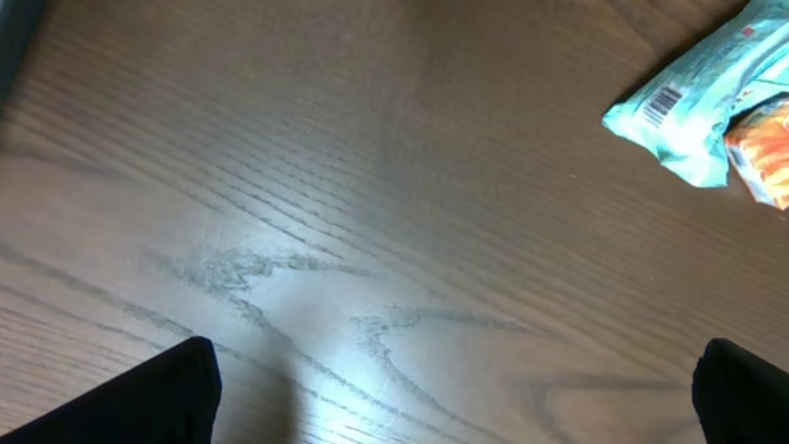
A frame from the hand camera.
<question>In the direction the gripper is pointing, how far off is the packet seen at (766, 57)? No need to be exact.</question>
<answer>Close to 0.19 m.</answer>
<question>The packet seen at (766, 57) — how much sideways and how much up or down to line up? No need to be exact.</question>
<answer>Shift it 0.16 m right and 0.02 m up.</answer>
